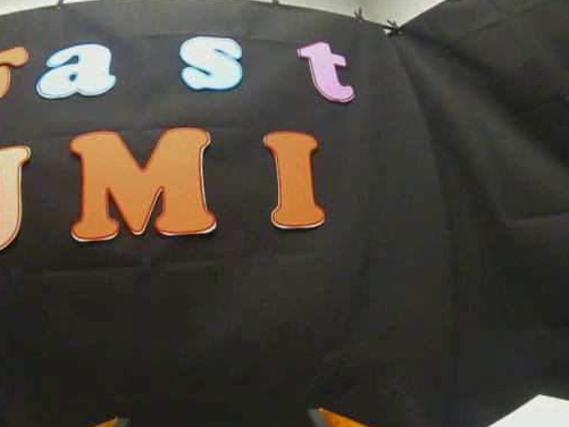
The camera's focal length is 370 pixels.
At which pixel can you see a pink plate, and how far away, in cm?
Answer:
Can't see any pink plate
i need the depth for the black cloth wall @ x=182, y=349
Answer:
Approx. 96.6 centimetres
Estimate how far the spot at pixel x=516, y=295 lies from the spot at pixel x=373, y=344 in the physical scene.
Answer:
Approx. 54.2 centimetres
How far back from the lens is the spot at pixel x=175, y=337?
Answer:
Approx. 96.6 centimetres
